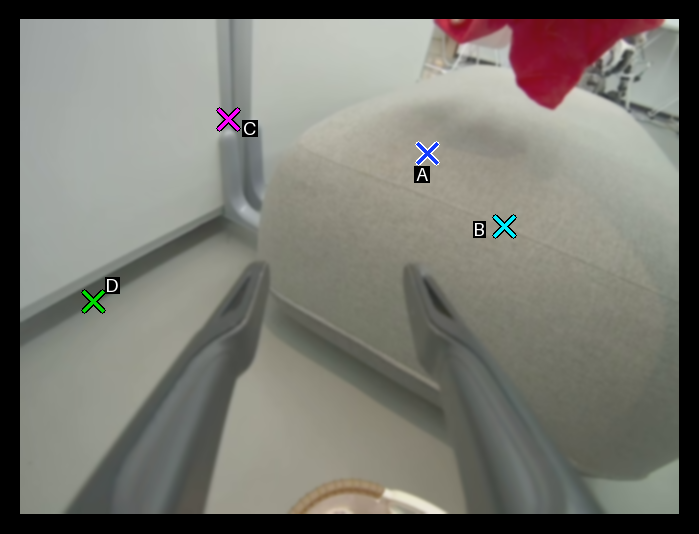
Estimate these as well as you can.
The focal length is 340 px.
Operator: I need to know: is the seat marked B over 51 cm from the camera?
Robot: no
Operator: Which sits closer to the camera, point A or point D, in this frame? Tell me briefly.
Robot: point A
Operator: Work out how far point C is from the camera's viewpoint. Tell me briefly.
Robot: Around 59.7 cm.
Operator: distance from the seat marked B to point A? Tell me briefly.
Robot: About 11.7 cm, straight-line.
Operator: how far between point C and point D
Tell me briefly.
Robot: Somewhere around 40.3 cm.
